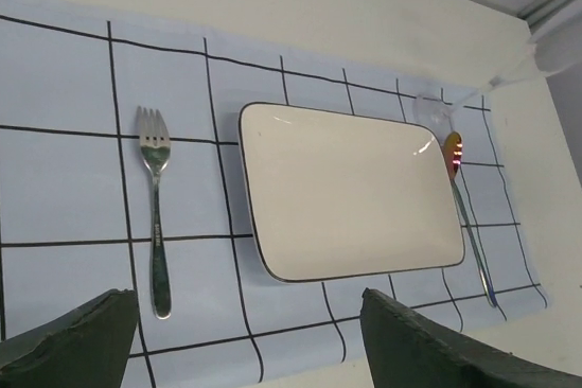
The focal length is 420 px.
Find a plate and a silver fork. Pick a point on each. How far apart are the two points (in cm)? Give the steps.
Plate: at (349, 192), depth ≈ 39.7 cm
Silver fork: at (154, 136), depth ≈ 31.9 cm
Gap across the image ≈ 17.2 cm
Depth gap = 39.7 − 31.9 = 7.8 cm
Total distance = √(gap across the image² + depth gap²) = √(17.2² + 7.8²) = 18.9 cm
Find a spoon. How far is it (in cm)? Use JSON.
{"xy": [453, 141], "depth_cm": 47.9}
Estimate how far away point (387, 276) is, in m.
0.408
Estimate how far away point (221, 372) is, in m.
0.296
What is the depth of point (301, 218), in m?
0.362
